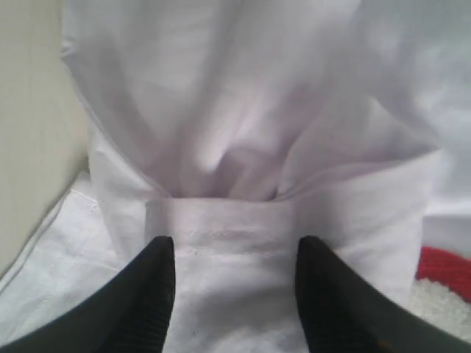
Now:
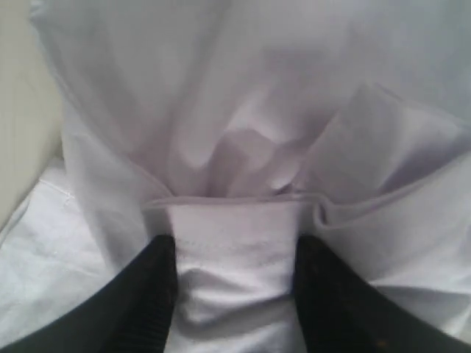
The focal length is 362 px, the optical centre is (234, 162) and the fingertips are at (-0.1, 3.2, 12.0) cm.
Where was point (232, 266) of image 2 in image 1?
[230, 258]
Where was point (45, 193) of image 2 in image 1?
[76, 202]
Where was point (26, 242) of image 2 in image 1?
[57, 244]
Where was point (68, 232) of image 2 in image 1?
[94, 234]
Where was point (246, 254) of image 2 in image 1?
[241, 248]
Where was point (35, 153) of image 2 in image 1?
[64, 167]
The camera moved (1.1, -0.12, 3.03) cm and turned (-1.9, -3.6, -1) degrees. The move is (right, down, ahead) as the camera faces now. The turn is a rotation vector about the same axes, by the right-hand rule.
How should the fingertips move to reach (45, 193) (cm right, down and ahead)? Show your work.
Match in image 1: (76, 202)
Lens distortion: small
Without the rotation = (76, 202) rotated by (1.9, 3.6, 1) degrees = (102, 187)
Shift in x = 102 - 45 = 57 px
Pixels from centre = 102 - 234 = -132 px
Depth = (focal length × move right - pixels from centre × move ahead) / shift = (362 × 1.1 - (-132) × 3.03) / 57 = (398.2 - (-399.96)) / 57 = 798.16 / 57 = 14.0 cm
Right of the camera = (x - centre x) × depth / focal length = (45 - 234) × 14.0 / 362 = -7.3 cm
Down from the camera = (y - centre y) × depth / focal length = (193 - 162) × 14.0 / 362 = 1.2 cm
From the fingertips = (right, down, depth) - fingertips = (-7.3, 1.2, 14.0) - (-0.1, 3.2, 12.0) = (-7.2, -2.0, 2.0) cm
Would the fingertips close on that exact spot? no
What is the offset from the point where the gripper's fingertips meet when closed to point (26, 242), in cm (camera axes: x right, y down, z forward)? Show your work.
Match in image 1: (57, 244)
Lens distortion: small
Without the rotation = (57, 244) rotated by (1.9, 3.6, 1) degrees = (84, 227)
Shift in x = 84 - 26 = 58 px
Pixels from centre = 84 - 234 = -150 px
Depth = (focal length × move right - pixels from centre × move ahead) / shift = (362 × 1.1 - (-150) × 3.03) / 58 = (398.2 - (-454.5)) / 58 = 852.7 / 58 = 14.7 cm
Right of the camera ≈ -8.3 cm
Down from the camera ≈ 3.2 cm
From the fingertips = (right, down, depth) - fingertips = (-8.3, 3.2, 14.7) - (-0.1, 3.2, 12.0) = (-8.2, 0.0, 2.7) cm
Would the fingertips close on that exact spot? no
